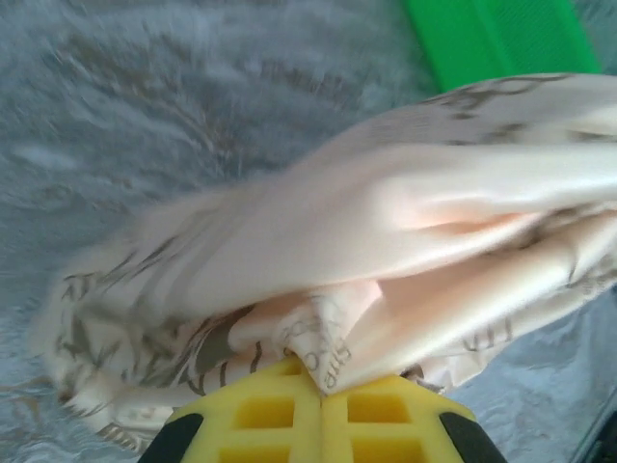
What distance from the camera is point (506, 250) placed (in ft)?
0.304

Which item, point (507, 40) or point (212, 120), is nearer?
point (212, 120)

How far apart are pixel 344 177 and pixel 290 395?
51 millimetres

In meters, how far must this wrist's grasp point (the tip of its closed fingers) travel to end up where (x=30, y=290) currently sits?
0.206

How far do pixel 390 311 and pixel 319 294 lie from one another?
0.016 meters

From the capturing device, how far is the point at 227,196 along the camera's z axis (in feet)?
0.946

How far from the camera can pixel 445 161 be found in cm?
9.0

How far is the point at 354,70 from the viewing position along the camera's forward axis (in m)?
0.415

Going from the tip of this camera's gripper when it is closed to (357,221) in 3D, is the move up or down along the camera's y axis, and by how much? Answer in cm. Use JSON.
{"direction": "up", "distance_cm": 3.7}

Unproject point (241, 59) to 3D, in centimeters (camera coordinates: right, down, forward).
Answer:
(-6.5, -15.6, 33.9)

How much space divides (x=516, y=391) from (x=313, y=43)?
43.5 cm

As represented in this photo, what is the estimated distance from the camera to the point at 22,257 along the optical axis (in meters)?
0.218

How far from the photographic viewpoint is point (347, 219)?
85 mm

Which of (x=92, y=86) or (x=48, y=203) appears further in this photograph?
(x=92, y=86)

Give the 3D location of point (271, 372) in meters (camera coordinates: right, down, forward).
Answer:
(-0.009, 0.029, 0.078)

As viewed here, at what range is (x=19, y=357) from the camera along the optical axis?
206 mm

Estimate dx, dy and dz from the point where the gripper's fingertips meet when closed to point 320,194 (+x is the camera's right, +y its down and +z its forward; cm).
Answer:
(0.1, -4.4, 0.2)

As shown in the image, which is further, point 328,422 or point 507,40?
point 507,40

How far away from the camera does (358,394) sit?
0.070 meters

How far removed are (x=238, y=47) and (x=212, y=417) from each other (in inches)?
13.60

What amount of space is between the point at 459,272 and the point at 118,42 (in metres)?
0.308

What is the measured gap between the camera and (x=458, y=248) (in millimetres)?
84

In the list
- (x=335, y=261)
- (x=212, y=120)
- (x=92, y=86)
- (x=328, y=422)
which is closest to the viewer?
(x=328, y=422)

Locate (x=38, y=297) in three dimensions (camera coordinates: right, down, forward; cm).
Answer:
(-16.0, 3.8, 21.7)

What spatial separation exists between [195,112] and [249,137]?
4.7cm

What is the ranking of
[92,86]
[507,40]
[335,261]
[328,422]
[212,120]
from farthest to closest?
[507,40] > [212,120] > [92,86] > [335,261] > [328,422]

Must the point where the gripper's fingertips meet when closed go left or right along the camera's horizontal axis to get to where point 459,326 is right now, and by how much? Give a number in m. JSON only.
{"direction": "right", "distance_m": 0.029}
